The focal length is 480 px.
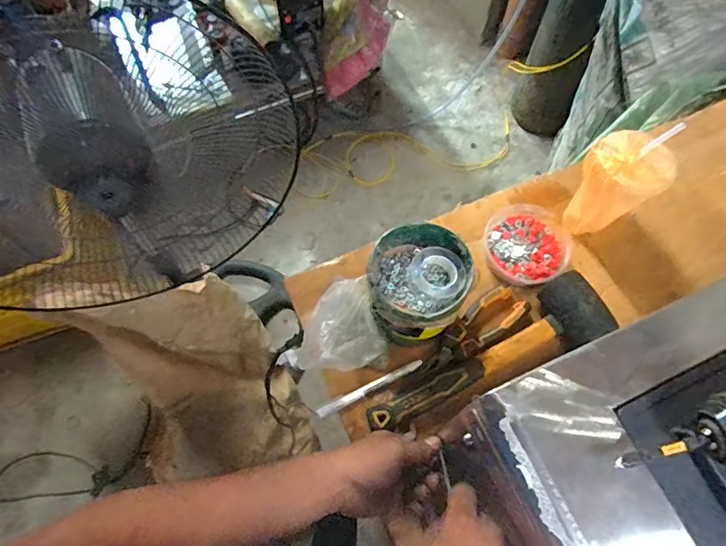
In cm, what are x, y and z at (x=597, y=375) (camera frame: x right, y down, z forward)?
(14.8, 6.5, 29.3)

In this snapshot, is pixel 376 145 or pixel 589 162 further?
pixel 376 145

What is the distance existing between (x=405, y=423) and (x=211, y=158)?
126.1 cm

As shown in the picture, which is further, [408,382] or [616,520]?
[408,382]

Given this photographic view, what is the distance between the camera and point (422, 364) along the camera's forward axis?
0.586 meters

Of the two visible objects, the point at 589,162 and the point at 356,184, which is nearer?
the point at 589,162

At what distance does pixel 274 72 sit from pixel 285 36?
11.1 centimetres

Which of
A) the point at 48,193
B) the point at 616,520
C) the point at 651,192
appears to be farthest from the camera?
the point at 48,193

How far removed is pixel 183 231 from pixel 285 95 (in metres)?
0.555

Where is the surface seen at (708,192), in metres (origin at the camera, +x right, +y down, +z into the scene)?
(0.516, -0.119, 0.692)

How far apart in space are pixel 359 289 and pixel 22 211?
2.998 feet

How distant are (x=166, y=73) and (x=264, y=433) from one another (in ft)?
3.898

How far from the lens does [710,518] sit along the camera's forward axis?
0.257 m

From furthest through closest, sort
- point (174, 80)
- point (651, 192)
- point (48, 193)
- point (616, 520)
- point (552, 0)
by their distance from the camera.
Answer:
point (174, 80), point (552, 0), point (48, 193), point (651, 192), point (616, 520)

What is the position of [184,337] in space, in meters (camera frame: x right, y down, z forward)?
(-0.343, 0.125, 0.942)

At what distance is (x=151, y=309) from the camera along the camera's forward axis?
2.874 feet

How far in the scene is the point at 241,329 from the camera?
3.335 ft

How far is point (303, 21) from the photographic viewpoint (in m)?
1.535

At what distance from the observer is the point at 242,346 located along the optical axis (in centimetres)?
106.5

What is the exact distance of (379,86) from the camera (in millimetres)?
1713

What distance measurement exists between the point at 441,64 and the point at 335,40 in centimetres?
49.7

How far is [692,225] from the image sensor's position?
0.666 metres

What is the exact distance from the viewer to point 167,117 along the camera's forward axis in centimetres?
151.2
